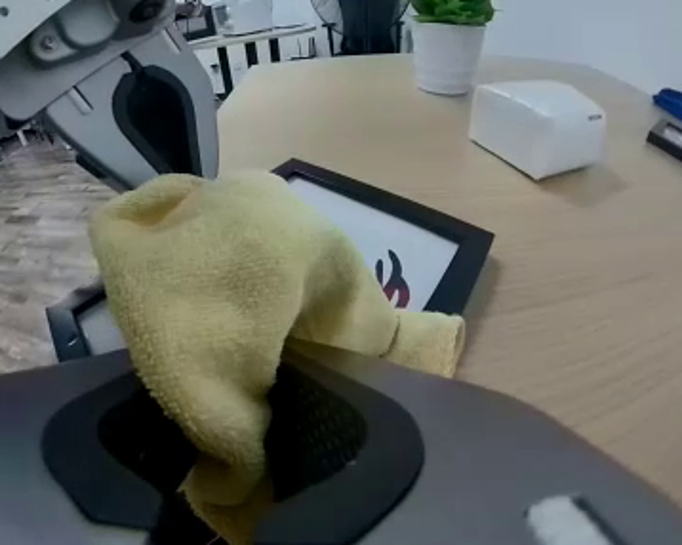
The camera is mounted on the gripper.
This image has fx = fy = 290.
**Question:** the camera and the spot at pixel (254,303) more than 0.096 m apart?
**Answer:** no

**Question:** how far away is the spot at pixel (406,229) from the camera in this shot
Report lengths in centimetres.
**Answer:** 17.4 cm

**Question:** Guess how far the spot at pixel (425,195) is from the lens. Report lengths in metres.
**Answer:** 0.210 m

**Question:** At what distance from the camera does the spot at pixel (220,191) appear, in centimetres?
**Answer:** 8.2 cm

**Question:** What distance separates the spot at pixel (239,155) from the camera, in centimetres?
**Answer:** 24.6 cm

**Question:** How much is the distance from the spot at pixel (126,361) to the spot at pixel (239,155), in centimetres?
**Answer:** 23.0 cm

